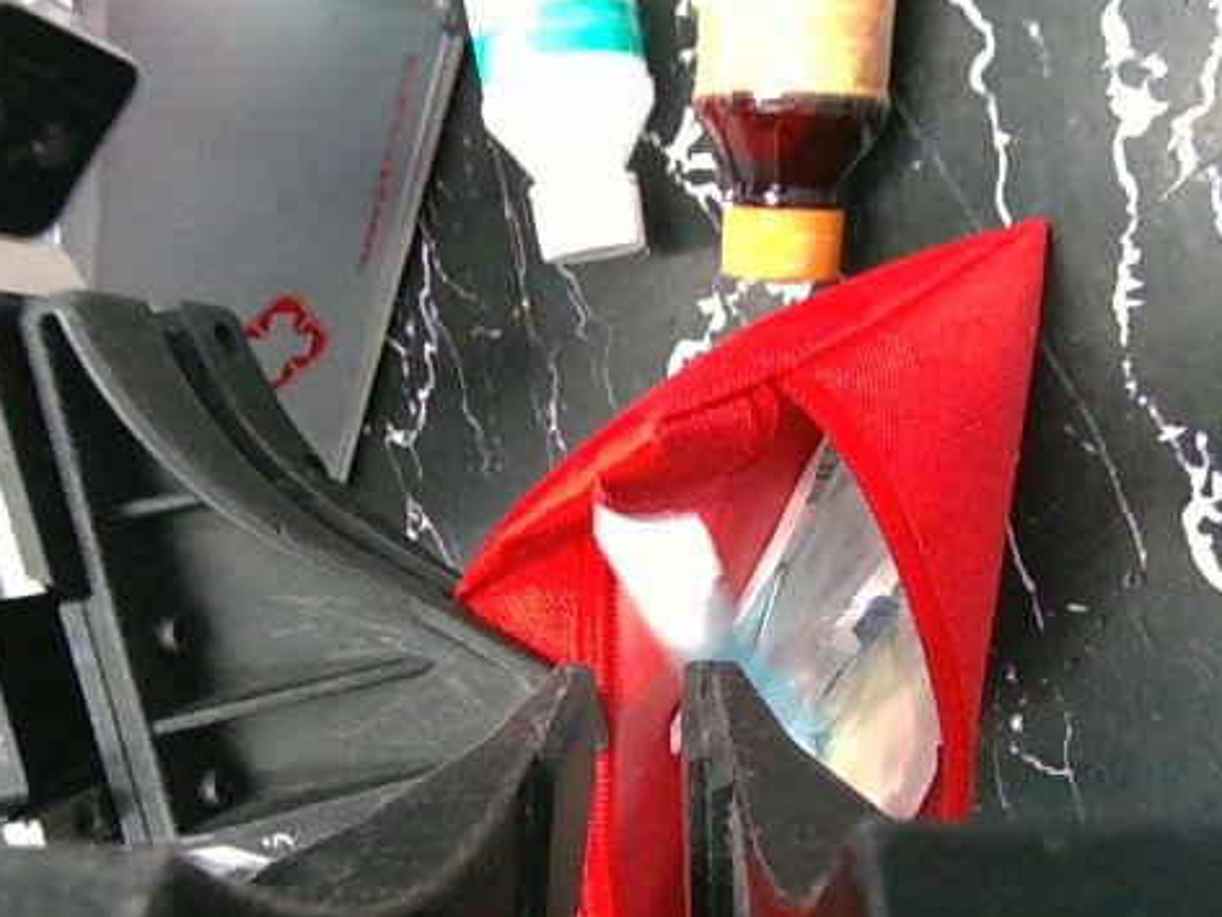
The breadth of the orange cap is about 1.6 cm.
The longest side of the orange cap is approximately 2.7 cm.
Measured from the camera, the closer of the green label and the amber bottle is the amber bottle.
